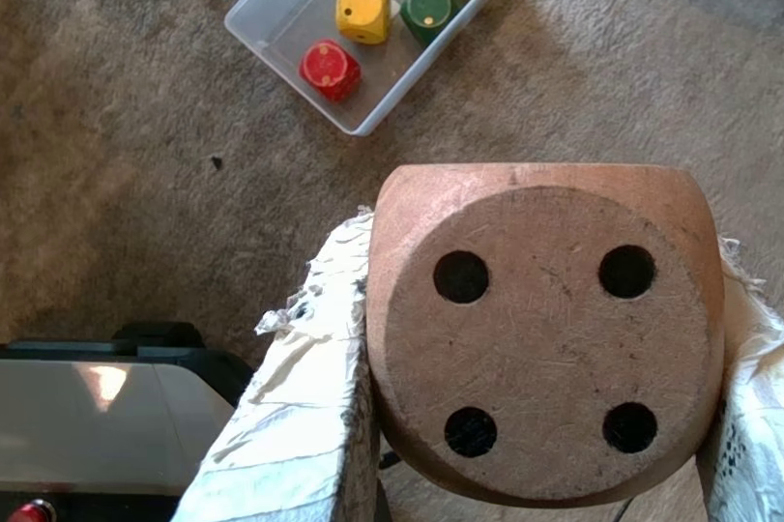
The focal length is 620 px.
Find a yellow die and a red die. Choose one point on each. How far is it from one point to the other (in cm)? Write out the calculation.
Yellow die: at (363, 13), depth: about 63.3 cm
Red die: at (330, 69), depth: about 63.4 cm
Offset across the image: about 6.7 cm
Depth offset = 63.4 - 63.3 = 0.1 cm
Distance = sqrt(offset across the image^2 + depth offset^2) = sqrt(6.7^2 + 0.1^2) = 6.7 cm
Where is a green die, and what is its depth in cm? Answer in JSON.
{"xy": [428, 11], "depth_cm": 63.4}
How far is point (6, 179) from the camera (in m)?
0.69
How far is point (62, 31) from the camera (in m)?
0.68
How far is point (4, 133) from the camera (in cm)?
68.7
